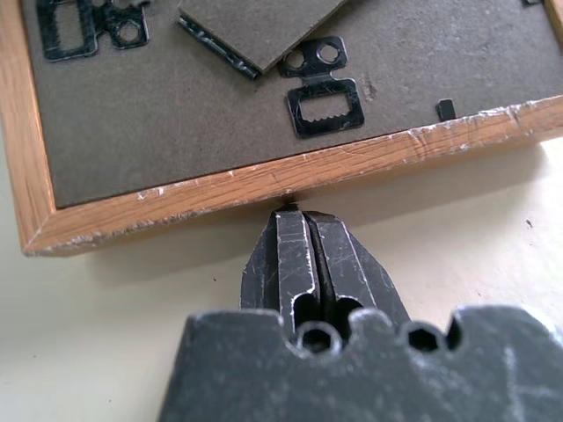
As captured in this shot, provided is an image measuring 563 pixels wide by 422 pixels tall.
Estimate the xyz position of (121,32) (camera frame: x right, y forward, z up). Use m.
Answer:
(-0.046, 0.102, 0.053)

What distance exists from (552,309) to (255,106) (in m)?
0.116

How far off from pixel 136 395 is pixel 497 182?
0.142 meters

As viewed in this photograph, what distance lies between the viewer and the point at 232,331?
0.049 meters

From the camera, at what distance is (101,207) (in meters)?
0.091

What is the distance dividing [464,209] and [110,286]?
12.4 cm

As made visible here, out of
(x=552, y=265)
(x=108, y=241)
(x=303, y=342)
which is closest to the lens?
(x=303, y=342)

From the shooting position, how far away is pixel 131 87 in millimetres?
100

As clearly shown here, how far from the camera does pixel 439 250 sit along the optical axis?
4.64 inches

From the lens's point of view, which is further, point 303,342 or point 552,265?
point 552,265

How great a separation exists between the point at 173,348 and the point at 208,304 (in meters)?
0.017

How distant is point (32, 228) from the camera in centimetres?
8.8

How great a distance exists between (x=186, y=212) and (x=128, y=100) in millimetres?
38

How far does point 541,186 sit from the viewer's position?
12.6cm

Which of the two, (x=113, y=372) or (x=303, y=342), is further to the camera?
(x=113, y=372)

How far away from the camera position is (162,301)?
0.111 meters

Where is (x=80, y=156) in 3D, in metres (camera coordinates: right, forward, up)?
(-0.054, 0.094, 0.015)

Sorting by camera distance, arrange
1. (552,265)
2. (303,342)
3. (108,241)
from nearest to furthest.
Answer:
(303,342), (108,241), (552,265)

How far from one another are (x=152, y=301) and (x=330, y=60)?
0.309ft

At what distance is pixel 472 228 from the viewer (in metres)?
0.121

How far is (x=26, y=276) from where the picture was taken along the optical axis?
4.40 inches

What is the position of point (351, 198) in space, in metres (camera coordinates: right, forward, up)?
(0.026, 0.120, 0.004)

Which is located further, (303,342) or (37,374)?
(37,374)
